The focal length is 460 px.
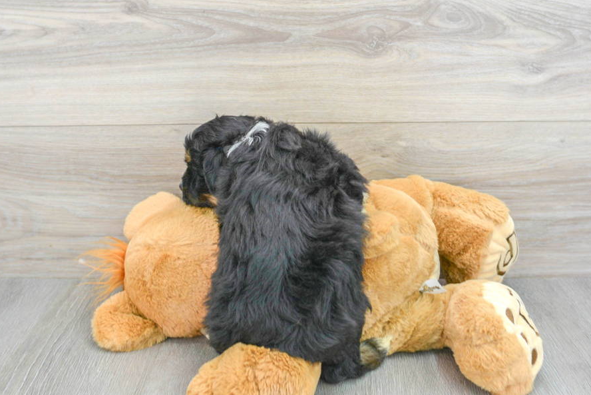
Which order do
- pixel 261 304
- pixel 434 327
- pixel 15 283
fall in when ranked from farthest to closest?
pixel 15 283
pixel 434 327
pixel 261 304

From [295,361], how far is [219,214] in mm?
236

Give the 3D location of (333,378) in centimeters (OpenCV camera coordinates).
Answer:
(6, 29, 73)

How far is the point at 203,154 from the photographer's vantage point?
28.1 inches

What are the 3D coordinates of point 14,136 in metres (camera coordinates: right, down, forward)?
(-0.59, -0.13, 0.97)

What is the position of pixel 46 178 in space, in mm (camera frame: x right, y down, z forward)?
(-536, -42, 998)

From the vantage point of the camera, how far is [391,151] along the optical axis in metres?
0.94

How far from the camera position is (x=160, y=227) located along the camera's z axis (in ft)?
2.63

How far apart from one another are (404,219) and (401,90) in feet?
0.93

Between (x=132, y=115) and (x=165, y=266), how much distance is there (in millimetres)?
340

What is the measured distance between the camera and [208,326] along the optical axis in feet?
2.24

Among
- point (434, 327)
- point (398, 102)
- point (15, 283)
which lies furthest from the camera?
point (15, 283)

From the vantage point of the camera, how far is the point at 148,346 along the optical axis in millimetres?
852

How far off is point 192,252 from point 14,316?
477 millimetres

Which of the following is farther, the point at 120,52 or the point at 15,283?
the point at 15,283

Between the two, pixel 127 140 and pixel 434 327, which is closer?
pixel 434 327

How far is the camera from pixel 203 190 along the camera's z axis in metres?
0.76

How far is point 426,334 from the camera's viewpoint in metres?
0.78

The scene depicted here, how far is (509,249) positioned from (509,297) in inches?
5.8

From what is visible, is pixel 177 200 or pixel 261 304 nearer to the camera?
pixel 261 304

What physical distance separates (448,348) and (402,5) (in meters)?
0.63

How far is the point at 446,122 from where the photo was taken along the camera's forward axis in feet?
3.02

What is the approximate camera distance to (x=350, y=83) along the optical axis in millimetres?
897
